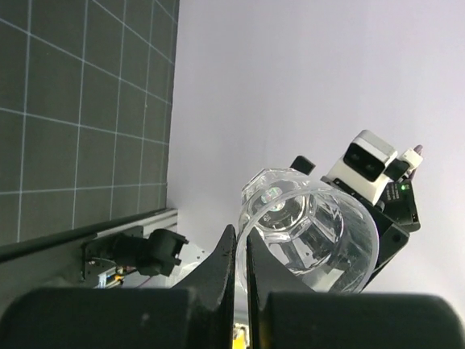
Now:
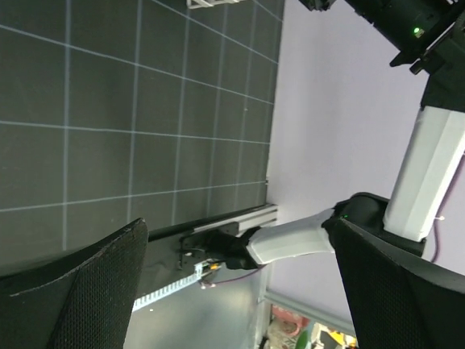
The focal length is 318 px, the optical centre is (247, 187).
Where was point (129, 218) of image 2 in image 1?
[20, 220]
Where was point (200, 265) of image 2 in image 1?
[104, 276]
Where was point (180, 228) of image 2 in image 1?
[82, 233]
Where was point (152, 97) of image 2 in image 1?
[48, 76]
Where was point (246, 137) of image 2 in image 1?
[147, 135]
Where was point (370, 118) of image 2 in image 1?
[263, 120]
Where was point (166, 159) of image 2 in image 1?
[64, 152]
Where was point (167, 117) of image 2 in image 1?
[65, 102]
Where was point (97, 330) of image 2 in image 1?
on the gripper
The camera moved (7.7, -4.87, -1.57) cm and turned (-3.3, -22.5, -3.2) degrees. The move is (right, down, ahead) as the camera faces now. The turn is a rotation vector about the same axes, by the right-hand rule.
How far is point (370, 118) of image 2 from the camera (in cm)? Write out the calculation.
In image 1: (263, 120)
Lens distortion: small
With the camera's turn undone = (263, 120) rotated by (3.3, 22.5, 3.2) degrees = (404, 97)
Disparity in x = 404 - 370 = 34 px
Pixels from centre = 404 - 247 = 157 px
Depth = (focal length · move right - pixels from centre · move ahead) / disparity = (318 · 7.7 - 157 · (-1.57)) / 34 = (2448.6 - (-246.49)) / 34 = 2695.09 / 34 = 79.3 cm
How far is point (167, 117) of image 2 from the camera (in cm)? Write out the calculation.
In image 1: (65, 102)
Lens distortion: small
With the camera's turn undone = (65, 102) rotated by (3.3, 22.5, 3.2) degrees = (209, 88)
Disparity in x = 209 - 167 = 42 px
Pixels from centre = 209 - 247 = -38 px
Depth = (focal length · move right - pixels from centre · move ahead) / disparity = (318 · 7.7 - (-38) · (-1.57)) / 42 = (2448.6 - 59.66) / 42 = 2388.94 / 42 = 56.9 cm
